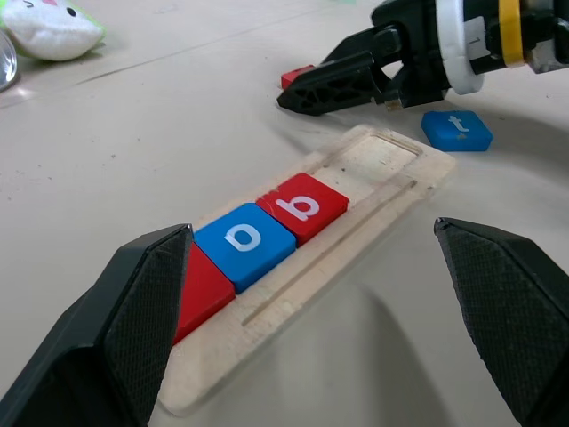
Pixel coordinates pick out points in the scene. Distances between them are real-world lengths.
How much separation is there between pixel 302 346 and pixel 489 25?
6.47 inches

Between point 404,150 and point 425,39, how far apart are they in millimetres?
57

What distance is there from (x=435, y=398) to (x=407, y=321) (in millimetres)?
26

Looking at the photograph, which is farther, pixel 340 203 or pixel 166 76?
pixel 166 76

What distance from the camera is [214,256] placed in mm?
134

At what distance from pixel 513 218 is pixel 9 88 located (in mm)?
340

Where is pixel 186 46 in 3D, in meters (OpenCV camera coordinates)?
(-0.090, -0.151, 0.315)

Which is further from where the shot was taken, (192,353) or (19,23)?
(19,23)

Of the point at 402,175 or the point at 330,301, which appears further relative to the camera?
the point at 402,175

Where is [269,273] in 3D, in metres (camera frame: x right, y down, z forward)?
(-0.006, 0.023, 0.133)

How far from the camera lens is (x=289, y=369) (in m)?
0.11

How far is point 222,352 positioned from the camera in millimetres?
112

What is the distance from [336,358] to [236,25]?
0.35m

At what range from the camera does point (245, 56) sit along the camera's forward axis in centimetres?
29.7

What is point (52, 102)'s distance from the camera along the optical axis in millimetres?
242

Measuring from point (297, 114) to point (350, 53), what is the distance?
50mm

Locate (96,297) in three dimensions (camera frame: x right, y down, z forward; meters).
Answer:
(-0.035, 0.016, 0.064)

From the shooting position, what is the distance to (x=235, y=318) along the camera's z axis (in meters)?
0.12

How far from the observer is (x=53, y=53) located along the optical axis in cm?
27.5

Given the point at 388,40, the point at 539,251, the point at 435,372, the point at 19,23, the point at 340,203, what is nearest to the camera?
the point at 539,251

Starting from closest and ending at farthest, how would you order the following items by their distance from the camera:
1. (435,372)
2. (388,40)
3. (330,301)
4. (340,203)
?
(435,372) < (330,301) < (340,203) < (388,40)

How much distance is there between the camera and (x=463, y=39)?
0.17 metres

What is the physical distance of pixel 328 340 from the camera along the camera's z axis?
0.387ft
